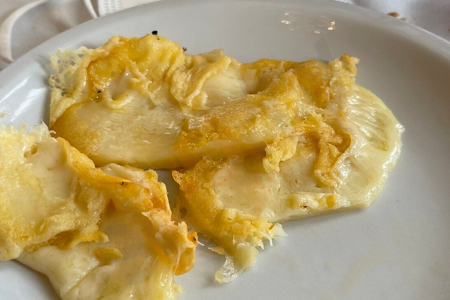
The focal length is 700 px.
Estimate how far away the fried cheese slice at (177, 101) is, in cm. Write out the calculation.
Opposite edges: (49, 121), (330, 127)
Real size ≈ 11.3 cm
Size in the image = √((330 - 49)² + (127 - 121)²) = 281 px
Depth = focal length · real size / size in the image = 700 · 11.3 / 281 = 28.1 cm
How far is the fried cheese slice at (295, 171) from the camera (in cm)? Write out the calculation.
Opposite edges: (185, 219), (389, 109)
Real size ≈ 8.7 cm
Size in the image = √((389 - 185)² + (219 - 109)²) = 232 px
Depth = focal length · real size / size in the image = 700 · 8.7 / 232 = 26.2 cm
